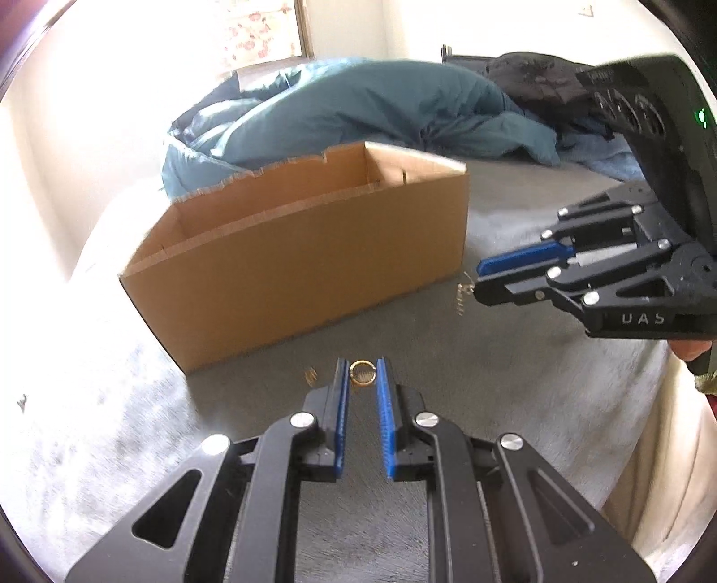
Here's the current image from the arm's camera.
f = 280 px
- Please tell me the depth of pixel (544, 205) as seen from the camera. In inches, please.
- Pixel (544, 205) sits about 15.2 inches away.
- Which has the lower depth value, pixel (145, 411) or pixel (539, 106)?
- Pixel (145, 411) is in front.
- distance from camera to pixel (455, 149)? In inches, please.
- Approximately 26.2 inches.
- In this image, which is closer: pixel (370, 435) or pixel (551, 308)?
- Going with pixel (370, 435).
